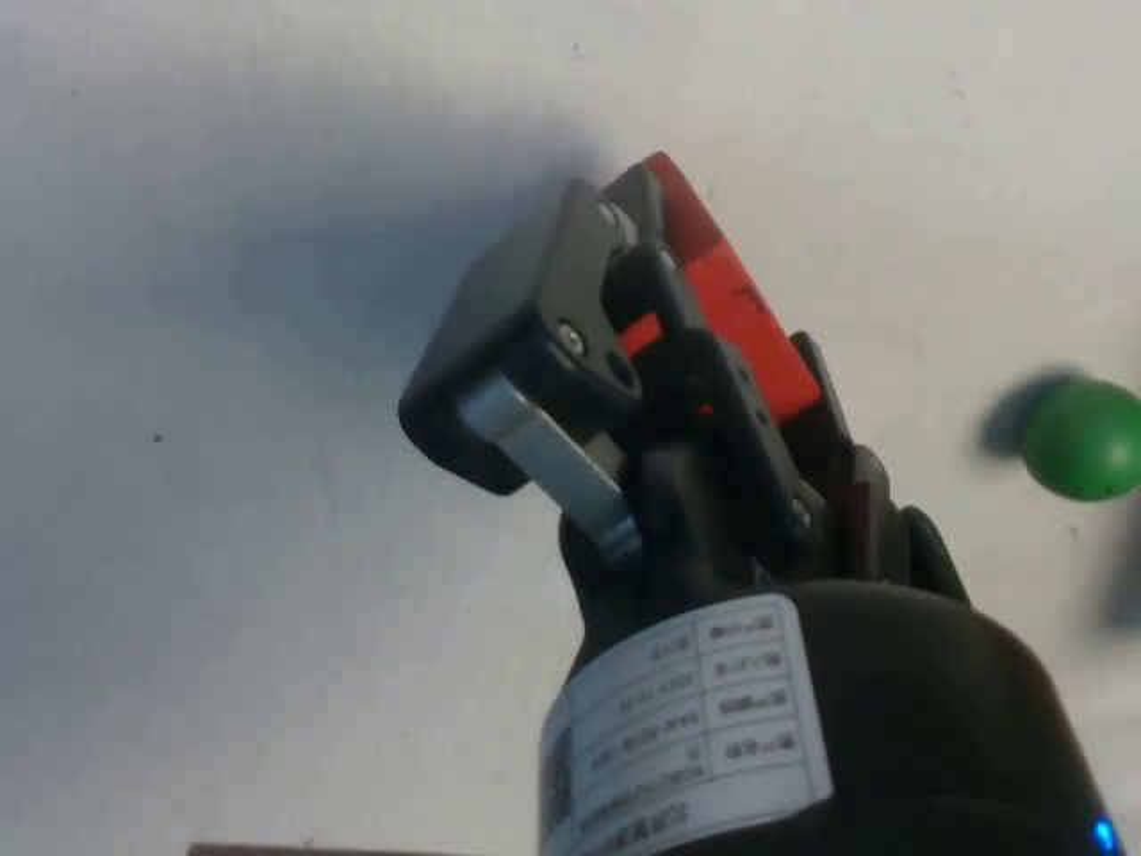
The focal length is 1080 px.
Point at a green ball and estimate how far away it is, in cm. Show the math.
Pixel: (1083, 432)
Endpoints: (1081, 380), (1081, 500)
Span in pixels = 500 - 380 = 120 px
Actual span ≈ 4.1 cm
Distance = focal length * actual span / span in pixels = 1080 * 4.1 / 120 = 36.9 cm
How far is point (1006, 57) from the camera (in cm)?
29.9
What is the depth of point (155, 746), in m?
0.39
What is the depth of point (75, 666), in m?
0.36
